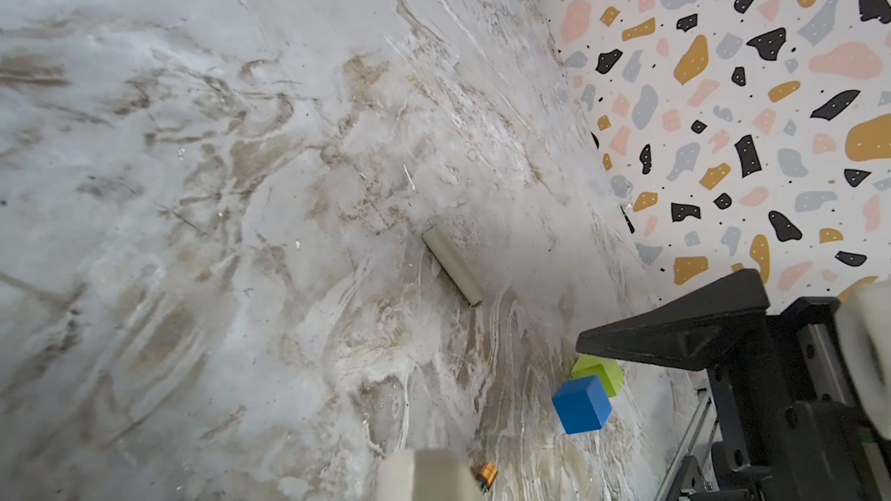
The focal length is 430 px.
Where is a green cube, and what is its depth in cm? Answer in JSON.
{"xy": [603, 372], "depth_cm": 35.5}
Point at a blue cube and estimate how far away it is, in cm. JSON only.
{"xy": [582, 403], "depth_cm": 32.4}
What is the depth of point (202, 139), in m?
0.193
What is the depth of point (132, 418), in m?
0.143
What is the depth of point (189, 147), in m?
0.187
